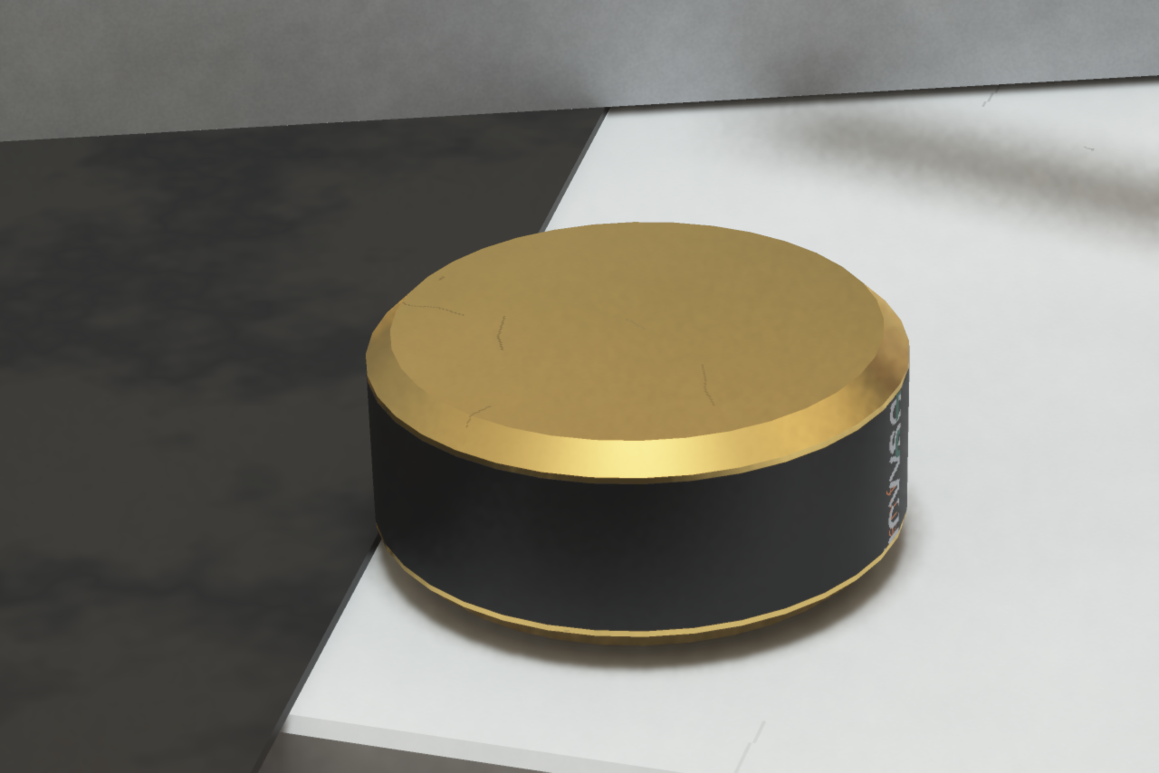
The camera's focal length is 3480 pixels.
(1) Give the depth of the can at (639, 432) relative to the camera.
1. 36 centimetres
2. 51 centimetres
Solution: 2
(2) How far from the point at (674, 262) is the can at (639, 432)?
1. 25 centimetres
2. 3 centimetres
3. 12 centimetres
4. 6 centimetres
Solution: 4
(3) Is the point at (450, 558) less than 30 centimetres out from the lens?
1. No
2. Yes
Solution: 1
(4) The point at (253, 414) closer than the point at (454, 444)?
1. Yes
2. No
Solution: 2
